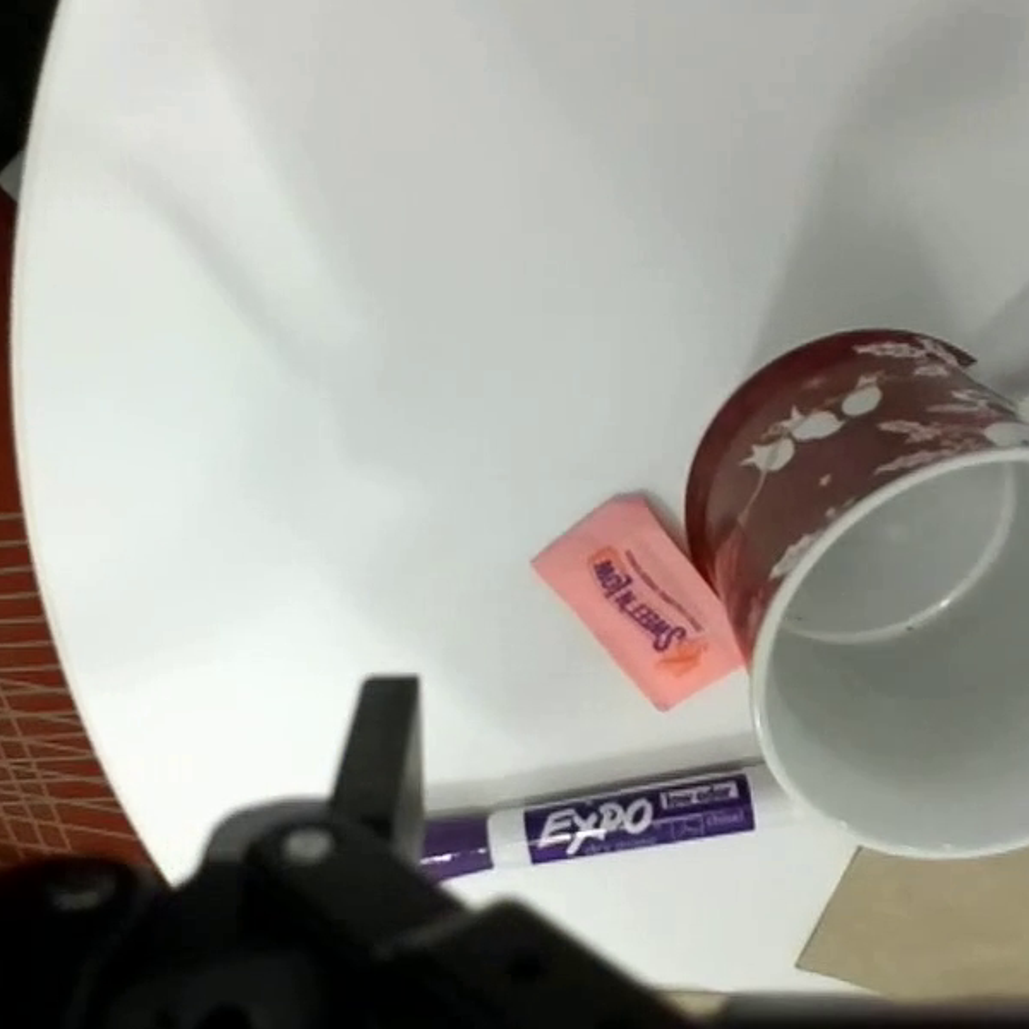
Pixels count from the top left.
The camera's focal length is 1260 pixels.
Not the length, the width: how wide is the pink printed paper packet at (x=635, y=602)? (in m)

about 0.033 m

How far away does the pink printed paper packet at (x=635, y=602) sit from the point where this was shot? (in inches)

about 13.2 in

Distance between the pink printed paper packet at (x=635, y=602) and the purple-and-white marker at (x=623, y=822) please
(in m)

about 0.065 m

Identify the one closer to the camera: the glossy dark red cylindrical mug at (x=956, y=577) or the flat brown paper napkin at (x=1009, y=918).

the glossy dark red cylindrical mug

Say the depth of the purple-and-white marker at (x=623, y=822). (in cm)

about 35.5 cm

